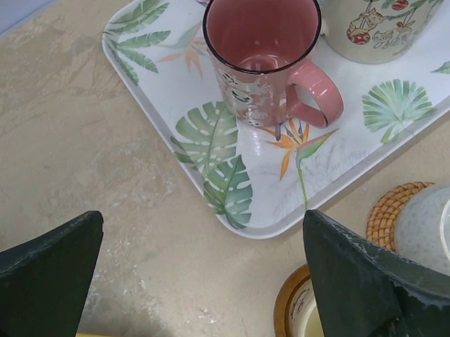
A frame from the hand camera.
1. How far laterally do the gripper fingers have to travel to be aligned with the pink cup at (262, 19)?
1.7 inches right
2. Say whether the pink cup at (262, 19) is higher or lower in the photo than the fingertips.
higher
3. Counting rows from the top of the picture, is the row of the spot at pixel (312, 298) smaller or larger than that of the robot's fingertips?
larger
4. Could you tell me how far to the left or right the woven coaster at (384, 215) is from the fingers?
6.4 inches right
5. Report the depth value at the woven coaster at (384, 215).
13.0 inches
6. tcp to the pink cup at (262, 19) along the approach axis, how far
8.0 inches
